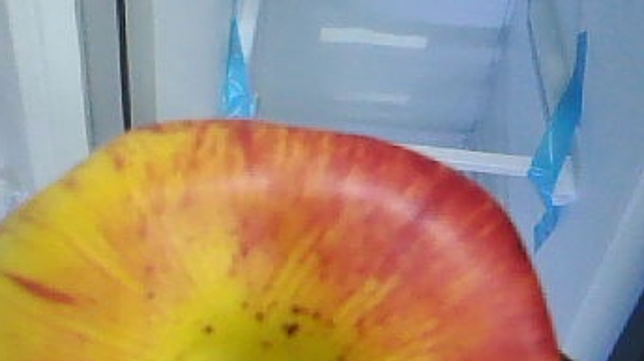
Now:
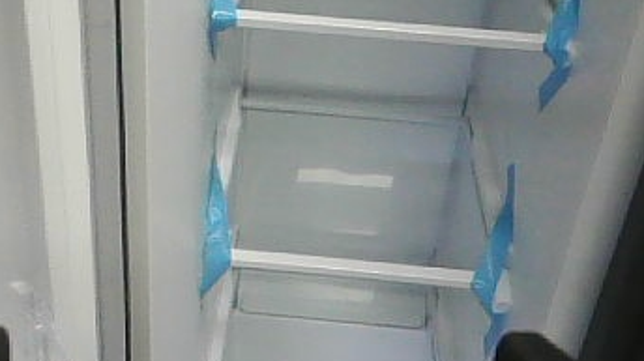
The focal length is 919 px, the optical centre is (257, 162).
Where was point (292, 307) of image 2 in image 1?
hidden
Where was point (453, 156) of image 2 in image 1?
[504, 18]
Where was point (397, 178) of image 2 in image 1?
[437, 42]
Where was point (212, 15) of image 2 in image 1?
out of view
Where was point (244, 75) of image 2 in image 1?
out of view
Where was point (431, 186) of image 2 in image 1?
[476, 51]
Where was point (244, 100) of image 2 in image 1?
out of view
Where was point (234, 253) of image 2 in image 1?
hidden
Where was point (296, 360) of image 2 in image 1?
hidden
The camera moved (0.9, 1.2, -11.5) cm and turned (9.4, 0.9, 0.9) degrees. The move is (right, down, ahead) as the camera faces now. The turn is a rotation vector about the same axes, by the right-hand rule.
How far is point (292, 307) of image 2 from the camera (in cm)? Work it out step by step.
Same point in image 1: hidden, so can't triangulate
Depth by eye: about 118.9 cm
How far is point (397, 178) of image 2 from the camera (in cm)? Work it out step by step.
Same point in image 1: (437, 42)
Lens distortion: small
With the camera's turn undone = (437, 42) rotated by (-9.4, -0.9, -0.9) degrees = (420, 191)
Shift in x = 420 - 397 = 23 px
Pixels from centre = 420 - 257 = 163 px
Depth = (focal length * move right - pixels from centre * move ahead) / shift = (919 * 0.9 - 163 * (-11.5)) / 23 = (827.1 - (-1874.5)) / 23 = 2701.6 / 23 = 117.5 cm
